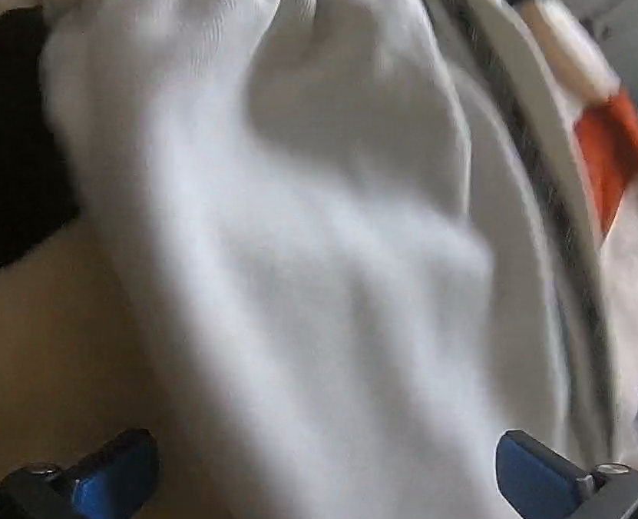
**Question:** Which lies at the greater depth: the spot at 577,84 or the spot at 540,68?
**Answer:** the spot at 577,84

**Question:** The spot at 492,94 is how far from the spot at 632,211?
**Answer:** 0.306 m

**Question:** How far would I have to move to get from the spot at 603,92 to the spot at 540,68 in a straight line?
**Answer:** 0.256 m

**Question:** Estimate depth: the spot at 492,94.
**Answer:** 0.293 m

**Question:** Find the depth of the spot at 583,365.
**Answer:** 0.302 m

